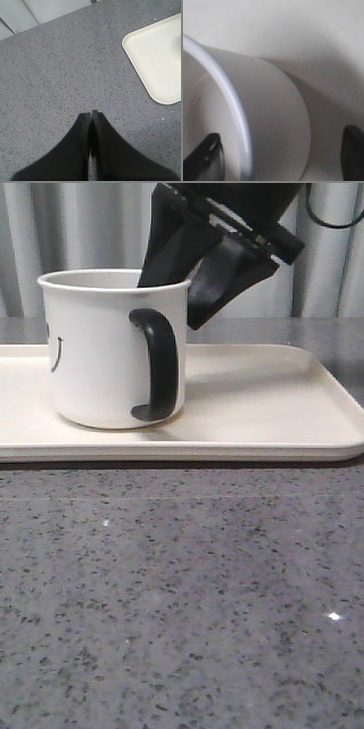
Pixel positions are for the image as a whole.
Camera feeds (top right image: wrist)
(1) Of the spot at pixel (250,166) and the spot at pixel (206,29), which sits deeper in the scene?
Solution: The spot at pixel (206,29).
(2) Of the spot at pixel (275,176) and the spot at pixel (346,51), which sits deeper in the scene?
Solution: The spot at pixel (346,51).
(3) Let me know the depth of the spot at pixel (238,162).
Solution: Around 19.6 cm.
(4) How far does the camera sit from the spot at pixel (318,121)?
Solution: Around 17.9 cm.
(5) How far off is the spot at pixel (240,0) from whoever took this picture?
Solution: Around 19.9 cm.
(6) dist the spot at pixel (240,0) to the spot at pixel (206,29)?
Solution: Around 2.9 cm.
